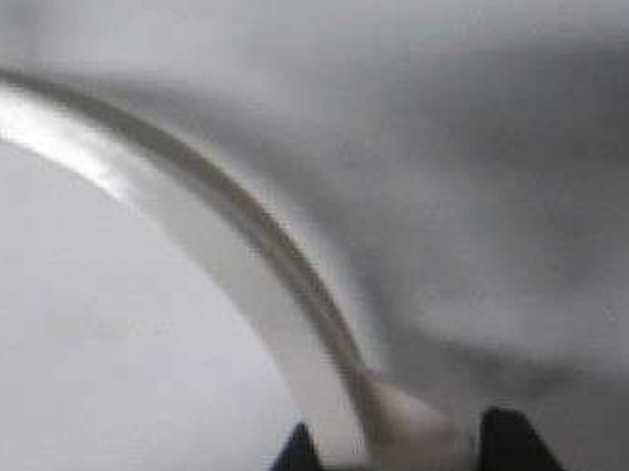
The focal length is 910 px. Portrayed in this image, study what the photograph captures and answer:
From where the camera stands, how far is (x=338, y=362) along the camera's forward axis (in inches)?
3.78

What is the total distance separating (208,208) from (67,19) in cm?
6.2

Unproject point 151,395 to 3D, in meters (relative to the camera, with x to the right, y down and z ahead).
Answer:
(-0.026, 0.025, 0.148)

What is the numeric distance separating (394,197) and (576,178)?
27 mm

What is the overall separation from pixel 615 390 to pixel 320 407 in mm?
61

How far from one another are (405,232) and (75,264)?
0.052 m

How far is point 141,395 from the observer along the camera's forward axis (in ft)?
0.487

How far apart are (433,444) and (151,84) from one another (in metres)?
0.073

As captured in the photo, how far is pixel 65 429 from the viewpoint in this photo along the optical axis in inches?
5.91

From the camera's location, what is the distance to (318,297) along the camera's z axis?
0.339 feet

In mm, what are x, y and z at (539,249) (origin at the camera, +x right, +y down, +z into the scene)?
(34, 2, 135)

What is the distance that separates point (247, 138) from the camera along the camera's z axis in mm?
139

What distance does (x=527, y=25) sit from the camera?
13.3 centimetres

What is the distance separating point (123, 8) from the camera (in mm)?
142

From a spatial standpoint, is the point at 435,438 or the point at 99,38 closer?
the point at 435,438

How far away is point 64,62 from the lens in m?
0.143

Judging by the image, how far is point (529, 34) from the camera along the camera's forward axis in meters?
0.133

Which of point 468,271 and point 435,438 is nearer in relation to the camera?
point 435,438

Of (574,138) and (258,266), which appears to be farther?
(574,138)

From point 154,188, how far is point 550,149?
64 mm

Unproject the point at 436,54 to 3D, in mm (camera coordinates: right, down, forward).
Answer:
(18, -27, 135)
